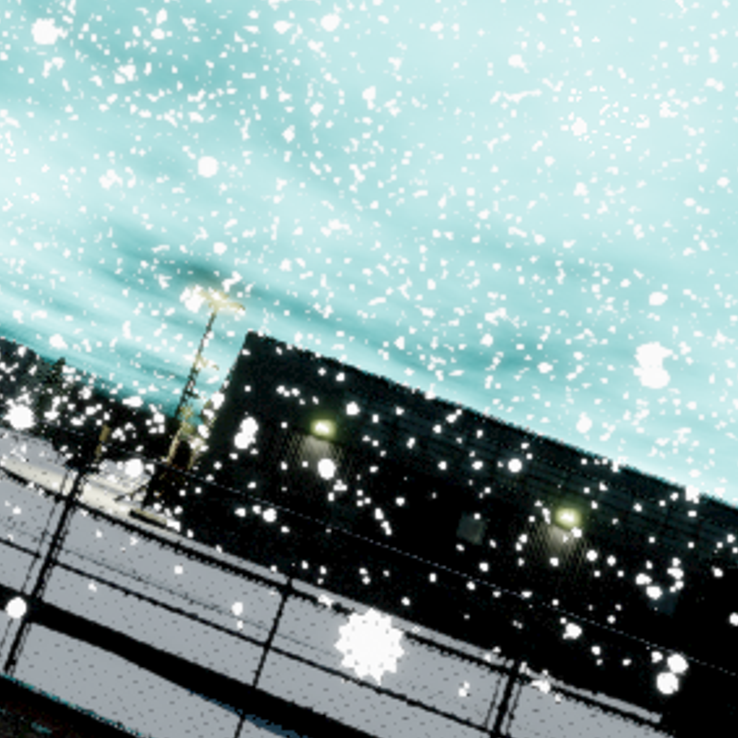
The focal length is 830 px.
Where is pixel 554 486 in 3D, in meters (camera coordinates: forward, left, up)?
(32.81, -6.37, -4.43)

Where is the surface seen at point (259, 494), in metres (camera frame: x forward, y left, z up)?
(30.25, 4.18, -4.66)

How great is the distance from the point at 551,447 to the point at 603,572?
4.84m

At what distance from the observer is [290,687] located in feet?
32.9

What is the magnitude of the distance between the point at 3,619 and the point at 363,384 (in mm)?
23644

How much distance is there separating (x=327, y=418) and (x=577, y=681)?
1210 cm

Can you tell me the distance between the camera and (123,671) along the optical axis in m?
8.22

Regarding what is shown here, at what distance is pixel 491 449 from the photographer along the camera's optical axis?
106ft

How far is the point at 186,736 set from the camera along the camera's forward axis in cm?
691

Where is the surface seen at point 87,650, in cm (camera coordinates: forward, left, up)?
(839, 302, -303)

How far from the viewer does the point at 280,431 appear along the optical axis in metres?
30.6

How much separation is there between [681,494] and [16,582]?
1129 inches

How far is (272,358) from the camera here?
3087 cm

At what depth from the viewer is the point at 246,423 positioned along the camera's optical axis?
8.73 metres

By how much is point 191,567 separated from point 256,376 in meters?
9.73

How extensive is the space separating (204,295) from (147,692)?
28.8 metres

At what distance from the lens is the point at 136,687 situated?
7.83m

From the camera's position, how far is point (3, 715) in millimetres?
5164
